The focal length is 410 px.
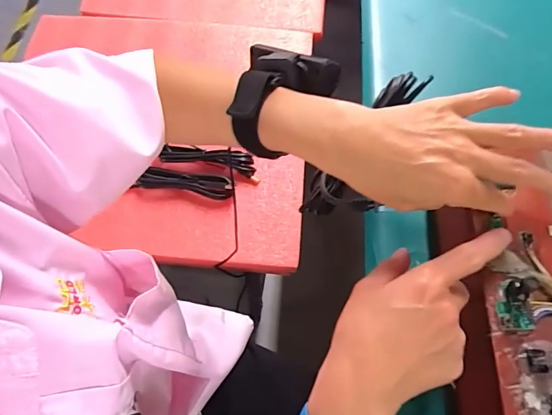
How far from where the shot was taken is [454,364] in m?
0.24

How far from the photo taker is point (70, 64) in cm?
29.0

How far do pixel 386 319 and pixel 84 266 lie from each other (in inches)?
8.06

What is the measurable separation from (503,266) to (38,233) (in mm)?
300

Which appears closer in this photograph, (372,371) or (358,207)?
(372,371)

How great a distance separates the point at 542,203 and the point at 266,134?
208 mm

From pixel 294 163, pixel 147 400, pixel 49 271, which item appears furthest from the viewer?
pixel 294 163

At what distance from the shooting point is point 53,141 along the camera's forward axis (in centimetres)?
25.6

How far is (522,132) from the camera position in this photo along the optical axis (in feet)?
0.82

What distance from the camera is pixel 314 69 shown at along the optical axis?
302mm

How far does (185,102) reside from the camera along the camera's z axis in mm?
311

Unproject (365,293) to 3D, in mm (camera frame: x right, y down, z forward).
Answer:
(56, 54, 261)

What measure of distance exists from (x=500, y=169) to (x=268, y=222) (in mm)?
379

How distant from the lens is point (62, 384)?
236mm

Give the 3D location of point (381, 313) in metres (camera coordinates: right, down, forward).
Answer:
(0.062, 0.062, 0.243)

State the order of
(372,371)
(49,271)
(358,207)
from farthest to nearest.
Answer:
(358,207) > (49,271) > (372,371)

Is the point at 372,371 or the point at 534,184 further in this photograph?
the point at 534,184

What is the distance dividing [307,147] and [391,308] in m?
0.11

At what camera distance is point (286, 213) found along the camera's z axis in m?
0.60

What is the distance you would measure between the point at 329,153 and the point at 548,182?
0.14 meters

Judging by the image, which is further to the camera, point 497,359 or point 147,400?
point 147,400

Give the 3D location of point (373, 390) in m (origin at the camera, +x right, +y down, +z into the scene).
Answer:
(0.054, 0.101, 0.229)

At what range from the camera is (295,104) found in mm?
283
